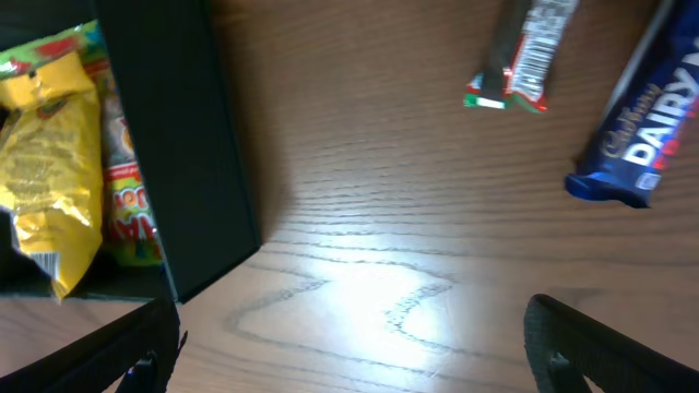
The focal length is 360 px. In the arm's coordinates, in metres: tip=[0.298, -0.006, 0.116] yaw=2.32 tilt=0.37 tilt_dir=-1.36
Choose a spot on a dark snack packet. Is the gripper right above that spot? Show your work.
Dark snack packet: pixel (635, 143)
Spot straight below the gripper: (415, 204)
Gap right in the image ≈ 0.097 m
Gap up in the image ≈ 0.042 m
Image right, in the arm's axes = (cos(yaw), sin(yaw)) = (cos(2.32), sin(2.32)) = (-0.681, 0.732)
Image up, in the arm's axes = (-sin(yaw), cos(yaw)) = (-0.732, -0.681)
Move = gap right · image right + gap up · image up = 0.097 · (-0.681, 0.732) + 0.042 · (-0.732, -0.681) = (-0.097, 0.042) m
Target = tip + move = (0.298, -0.006) + (-0.097, 0.042) = (0.201, 0.036) m
Distance to move = √((-0.097)² + 0.042²) = 0.106 m
Lined up (within 0.02 m)? 0.106 ≥ 0.02, so no
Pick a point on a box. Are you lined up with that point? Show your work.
Box: pixel (156, 31)
Spot straight below the gripper: (415, 204)
Gap right in the image ≈ -0.134 m
Gap up in the image ≈ 0.096 m
Image right, in the arm's axes = (cos(yaw), sin(yaw)) = (cos(2.32), sin(2.32)) = (-0.681, 0.732)
Image up, in the arm's axes = (-sin(yaw), cos(yaw)) = (-0.732, -0.681)
Move = gap right · image right + gap up · image up = -0.134 · (-0.681, 0.732) + 0.096 · (-0.732, -0.681) = (0.021, -0.163) m
Target = tip + move = (0.298, -0.006) + (0.021, -0.163) = (0.319, -0.169) m
Distance to move = √(0.021² + (-0.163)²) = 0.164 m
Lined up (within 0.02 m)? 0.164 ≥ 0.02, so no
